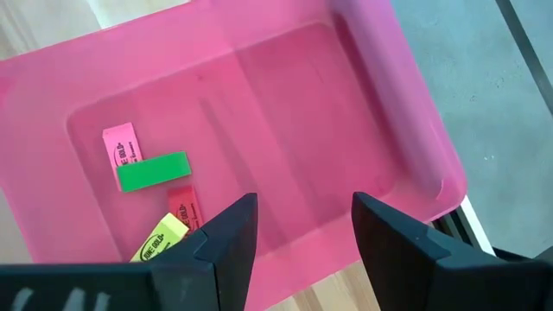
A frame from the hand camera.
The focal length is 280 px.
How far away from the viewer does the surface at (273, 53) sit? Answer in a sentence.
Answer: Seen from the camera, the surface at (273, 53) lies at a depth of 246 millimeters.
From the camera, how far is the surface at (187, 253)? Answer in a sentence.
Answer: The distance between the lens and the surface at (187, 253) is 61 millimeters.
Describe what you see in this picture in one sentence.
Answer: A black two-fingered gripper is over a pink plastic bin that holds a few small rectangular blocks in pink, green, red and yellow-green.
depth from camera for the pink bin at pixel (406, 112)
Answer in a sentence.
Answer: From where the picture was taken, the pink bin at pixel (406, 112) is about 224 millimeters away.
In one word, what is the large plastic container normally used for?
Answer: Storage
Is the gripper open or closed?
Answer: It is open.
